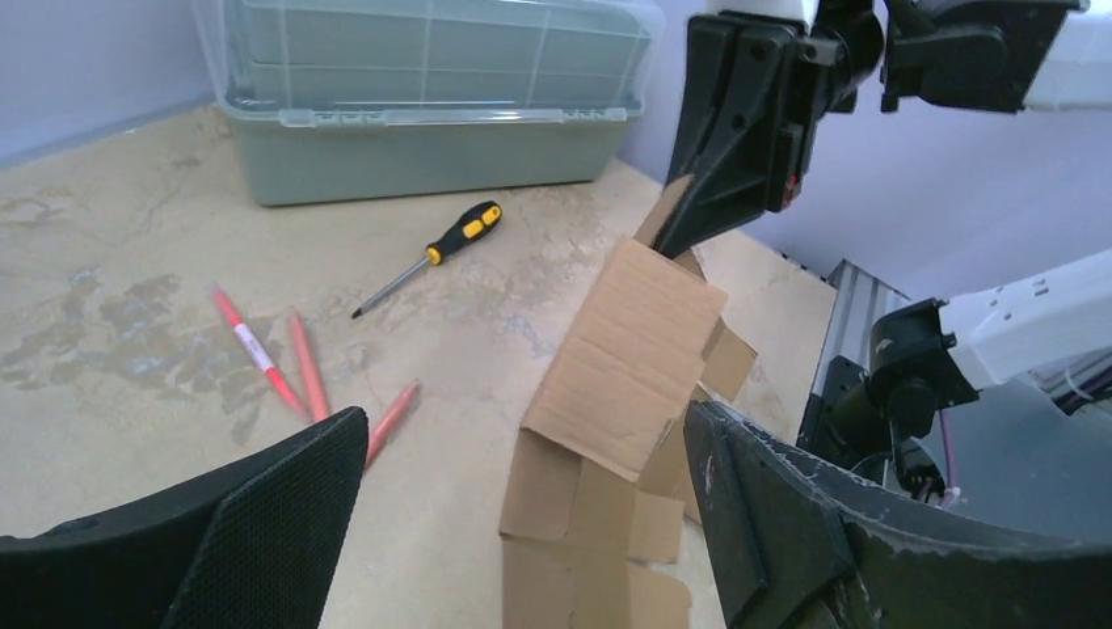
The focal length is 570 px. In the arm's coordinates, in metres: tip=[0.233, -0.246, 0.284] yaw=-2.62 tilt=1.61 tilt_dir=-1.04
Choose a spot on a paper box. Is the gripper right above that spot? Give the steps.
Paper box: pixel (603, 439)
Going straight down, the gripper lands: below the picture
Error right in the picture ~ 0.037 m
Error up in the picture ~ 0.027 m
Picture right, in the arm's axes = (cos(yaw), sin(yaw)) = (cos(-2.62), sin(-2.62)) = (-0.867, -0.498)
Picture up, in the arm's axes = (-sin(yaw), cos(yaw)) = (0.498, -0.867)
Move = error right * picture right + error up * picture up = 0.037 * (-0.867, -0.498) + 0.027 * (0.498, -0.867) = (-0.019, -0.042) m
New position = tip + move = (0.233, -0.246) + (-0.019, -0.042) = (0.214, -0.288) m
Distance to move = sqrt((-0.019)**2 + (-0.042)**2) = 0.046 m
Lined up (within 0.02 m)? 0.046 >= 0.02, so no
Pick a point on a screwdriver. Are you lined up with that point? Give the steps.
Screwdriver: pixel (480, 219)
Going straight down, the gripper lands: below the picture
Error right in the picture ~ -0.019 m
Error up in the picture ~ 0.381 m
Picture right, in the arm's axes = (cos(yaw), sin(yaw)) = (cos(-2.62), sin(-2.62)) = (-0.867, -0.498)
Picture up, in the arm's axes = (-sin(yaw), cos(yaw)) = (0.498, -0.867)
Move = error right * picture right + error up * picture up = -0.019 * (-0.867, -0.498) + 0.381 * (0.498, -0.867) = (0.206, -0.321) m
New position = tip + move = (0.233, -0.246) + (0.206, -0.321) = (0.439, -0.567) m
Distance to move = sqrt(0.206**2 + (-0.321)**2) = 0.381 m
Lined up (within 0.02 m)? 0.381 >= 0.02, so no
